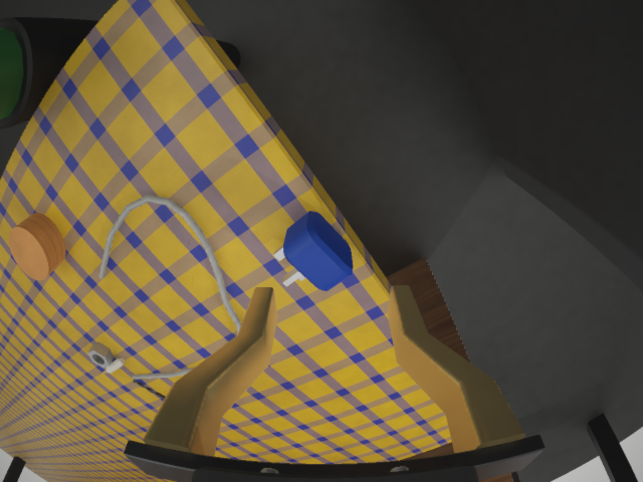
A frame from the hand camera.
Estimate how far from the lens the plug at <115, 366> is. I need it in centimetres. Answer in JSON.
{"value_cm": 30.2}
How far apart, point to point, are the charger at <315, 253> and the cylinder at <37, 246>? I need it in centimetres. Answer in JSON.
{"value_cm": 23.6}
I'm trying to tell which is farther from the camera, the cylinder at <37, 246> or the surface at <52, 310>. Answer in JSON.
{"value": "surface at <52, 310>"}
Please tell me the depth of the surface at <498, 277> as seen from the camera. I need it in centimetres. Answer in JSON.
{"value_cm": 99.5}
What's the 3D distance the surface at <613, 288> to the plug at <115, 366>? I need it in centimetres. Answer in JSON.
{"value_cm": 166.6}
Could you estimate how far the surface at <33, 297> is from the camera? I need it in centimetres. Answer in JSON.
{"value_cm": 27.3}
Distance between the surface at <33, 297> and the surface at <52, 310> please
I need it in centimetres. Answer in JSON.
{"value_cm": 3.0}
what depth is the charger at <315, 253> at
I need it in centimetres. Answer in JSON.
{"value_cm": 19.2}
